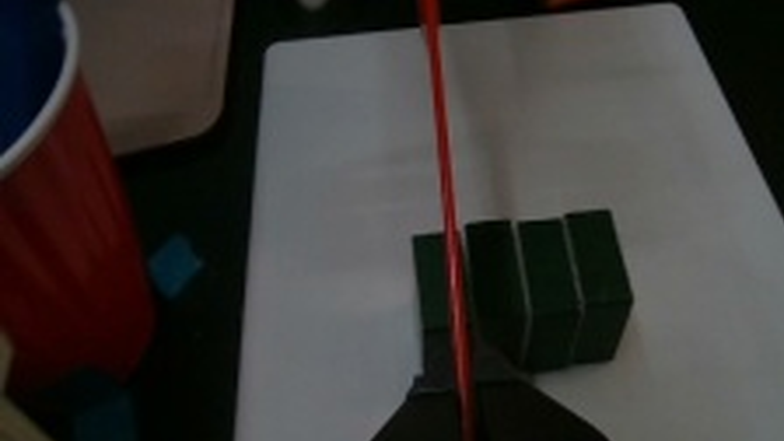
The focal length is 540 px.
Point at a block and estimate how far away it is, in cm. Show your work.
Position in the image: (603, 278)
Edges: (580, 287), (629, 283)
Size in pixels = sqrt((629 - 580)^2 + (287 - 283)^2) = 49 px
Actual size: about 2.0 cm
Depth = focal length * actual size / size in pixels = 540 * 2.0 / 49 = 22.0 cm
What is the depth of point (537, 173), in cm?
28.8
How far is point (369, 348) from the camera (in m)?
0.24
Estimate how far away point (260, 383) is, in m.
0.23
